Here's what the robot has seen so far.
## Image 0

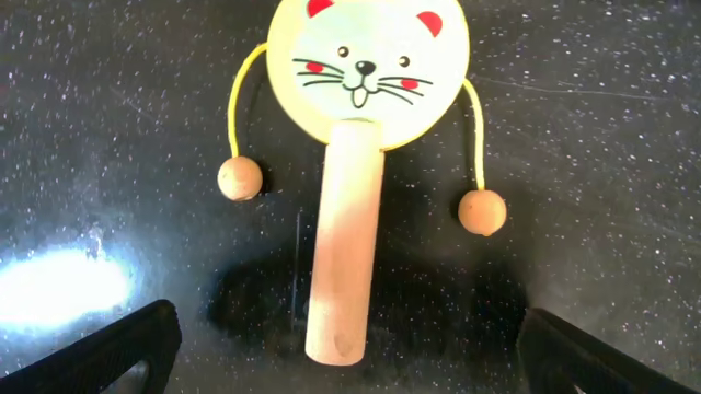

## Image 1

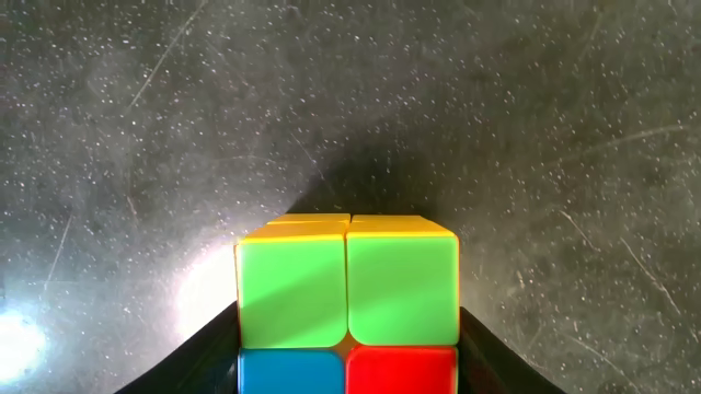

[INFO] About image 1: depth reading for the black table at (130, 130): 13.1 cm
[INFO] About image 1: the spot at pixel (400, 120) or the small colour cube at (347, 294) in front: the small colour cube at (347, 294)
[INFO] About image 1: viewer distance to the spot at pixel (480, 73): 12.6 cm
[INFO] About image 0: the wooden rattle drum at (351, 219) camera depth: 8.8 cm
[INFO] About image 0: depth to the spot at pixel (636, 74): 9.4 cm
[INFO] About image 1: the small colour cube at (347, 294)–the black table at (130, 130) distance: 10.5 cm
